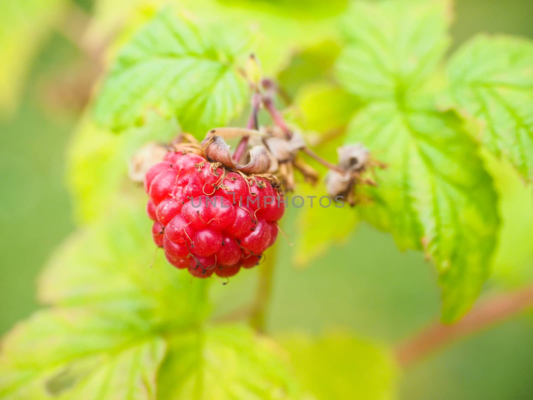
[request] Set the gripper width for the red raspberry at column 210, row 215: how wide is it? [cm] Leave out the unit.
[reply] 1.7
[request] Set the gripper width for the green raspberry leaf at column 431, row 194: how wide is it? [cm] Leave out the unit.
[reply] 1.7
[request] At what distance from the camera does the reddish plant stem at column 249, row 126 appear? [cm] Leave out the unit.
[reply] 8.8
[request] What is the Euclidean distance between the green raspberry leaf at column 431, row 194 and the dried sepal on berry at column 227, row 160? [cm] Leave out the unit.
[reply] 2.9
